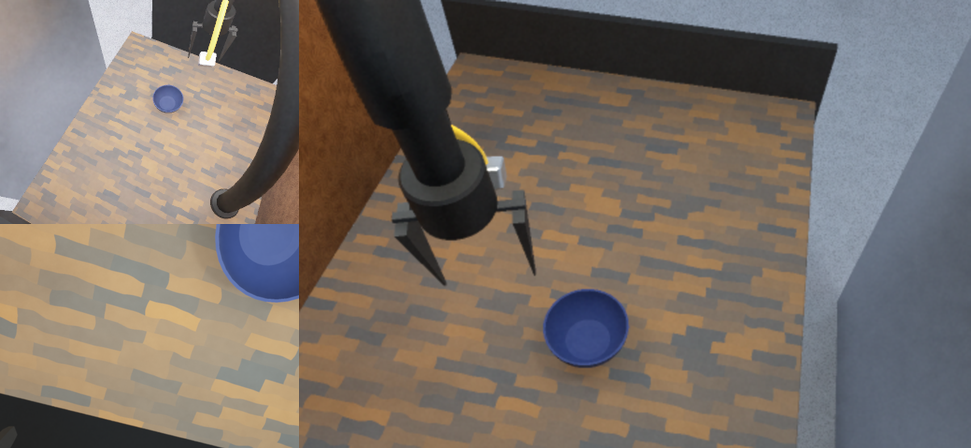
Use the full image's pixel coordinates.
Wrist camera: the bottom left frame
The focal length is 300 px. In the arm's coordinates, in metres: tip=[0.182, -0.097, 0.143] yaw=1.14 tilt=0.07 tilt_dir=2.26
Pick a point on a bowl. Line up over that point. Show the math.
Bowl: at (281, 257)
Spot straight below the gripper: (177, 274)
Offset right in the picture ≈ 0.103 m
Offset up in the picture ≈ 0.016 m
Picture right, in the arm's axes = (cos(yaw), sin(yaw)) = (cos(1.14), sin(1.14)) = (0.418, 0.909)
Picture up, in the arm's axes = (-sin(yaw), cos(yaw)) = (-0.909, 0.418)
Move = offset right * picture right + offset up * picture up = 0.103 * (0.418, 0.909) + 0.016 * (-0.909, 0.418) = (0.029, 0.100) m
Goal = tip + move = (0.182, -0.097) + (0.029, 0.100) = (0.211, 0.003) m
Length of the move = sqrt(0.029^2 + 0.100^2) = 0.104 m
Already lined up (within 0.02 m)? 0.104 >= 0.02, so no
